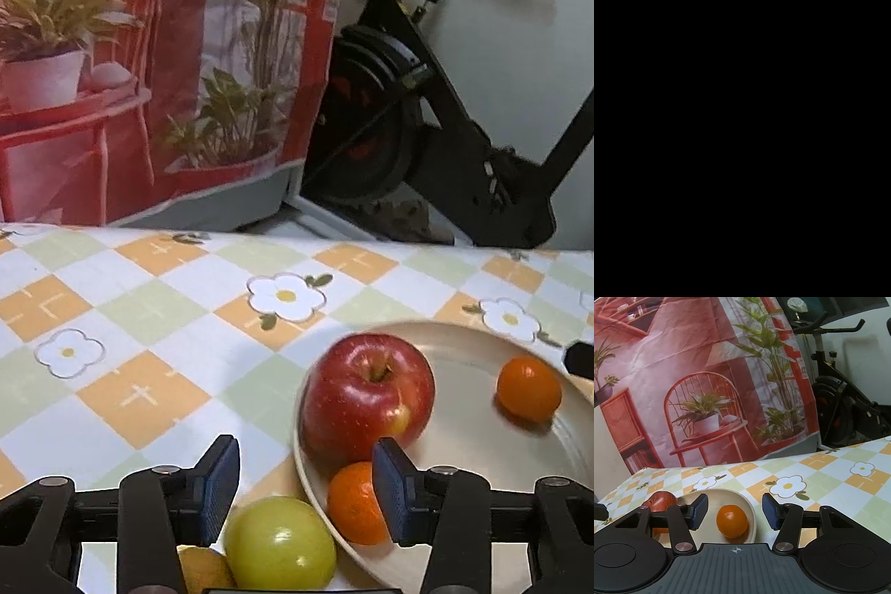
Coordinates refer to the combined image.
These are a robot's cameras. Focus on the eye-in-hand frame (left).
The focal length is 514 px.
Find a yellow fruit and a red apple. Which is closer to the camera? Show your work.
Yellow fruit: at (204, 573), depth ~ 17.9 cm
Red apple: at (367, 395), depth ~ 22.1 cm
Comparison: 17.9 < 22.1
Answer: yellow fruit
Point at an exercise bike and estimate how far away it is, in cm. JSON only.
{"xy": [485, 139], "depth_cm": 94.6}
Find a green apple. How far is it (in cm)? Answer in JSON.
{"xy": [280, 543], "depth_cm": 17.9}
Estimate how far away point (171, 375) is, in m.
0.287
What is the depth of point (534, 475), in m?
0.263
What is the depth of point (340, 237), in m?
1.352
